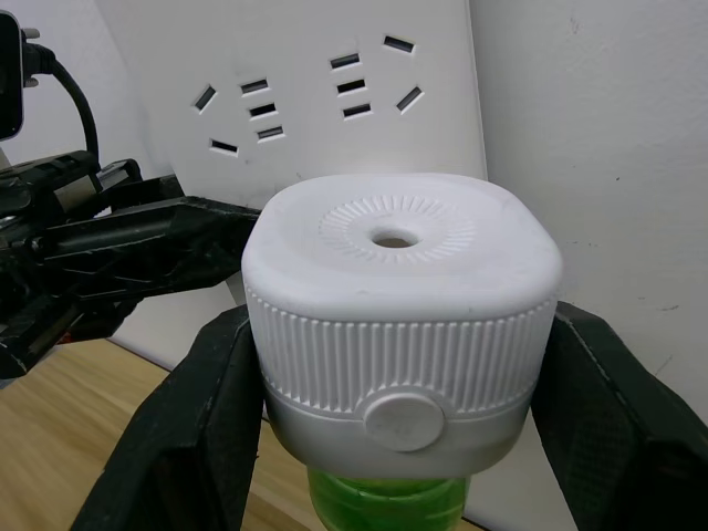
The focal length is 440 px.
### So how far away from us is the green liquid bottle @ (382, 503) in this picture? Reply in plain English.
The green liquid bottle @ (382, 503) has a depth from the camera of 8.8cm.

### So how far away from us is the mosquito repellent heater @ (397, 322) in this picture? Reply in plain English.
The mosquito repellent heater @ (397, 322) has a depth from the camera of 6.2cm.

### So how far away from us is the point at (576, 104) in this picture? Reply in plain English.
The point at (576, 104) has a depth from the camera of 15.4cm.

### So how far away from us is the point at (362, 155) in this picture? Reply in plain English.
The point at (362, 155) has a depth from the camera of 11.8cm.

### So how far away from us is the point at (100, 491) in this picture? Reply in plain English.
The point at (100, 491) has a depth from the camera of 5.5cm.

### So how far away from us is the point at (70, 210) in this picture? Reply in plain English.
The point at (70, 210) has a depth from the camera of 13.9cm.

